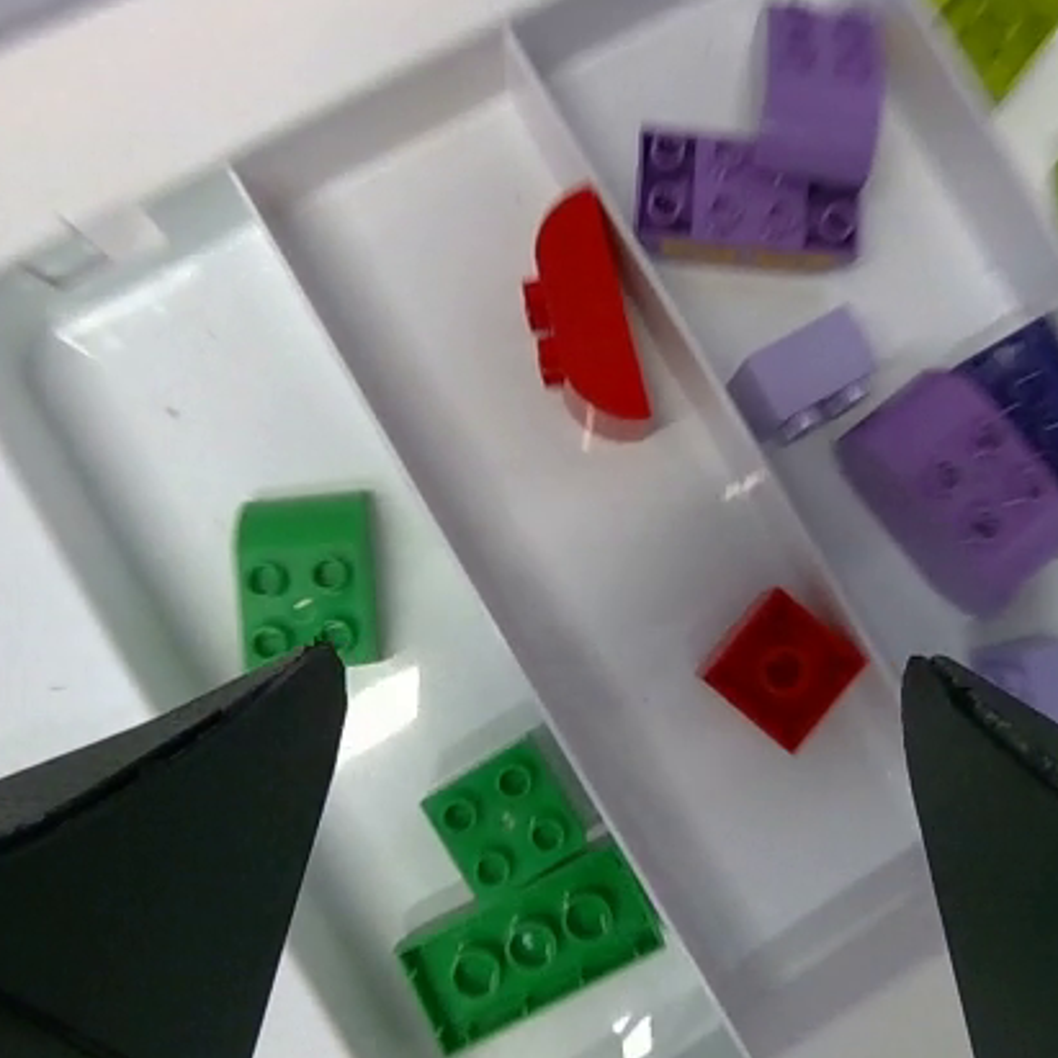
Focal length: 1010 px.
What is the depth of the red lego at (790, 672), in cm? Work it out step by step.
Actual size ≈ 3.3 cm
Edge pixels: (733, 626), (829, 703)
Apparent size = √((829 − 733)² + (703 − 626)²) = 123 px
Distance from the camera = focal length × actual size ÷ apparent size = 1010 × 3.3 ÷ 123 = 27.1 cm
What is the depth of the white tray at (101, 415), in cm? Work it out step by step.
Actual size ≈ 26.9 cm
Edge pixels: (411, 73), (873, 991)
Apparent size = √((873 − 411)² + (991 − 73)²) = 1028 px
Distance from the camera = focal length × actual size ÷ apparent size = 1010 × 26.9 ÷ 1028 = 26.4 cm
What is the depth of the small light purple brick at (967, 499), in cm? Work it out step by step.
Actual size ≈ 5.9 cm
Edge pixels: (888, 402), (1031, 578)
Apparent size = √((1031 − 888)² + (578 − 402)²) = 227 px
Distance from the camera = focal length × actual size ÷ apparent size = 1010 × 5.9 ÷ 227 = 26.3 cm
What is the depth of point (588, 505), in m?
0.286
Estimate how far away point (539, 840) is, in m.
0.258
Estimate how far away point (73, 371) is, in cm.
27.5
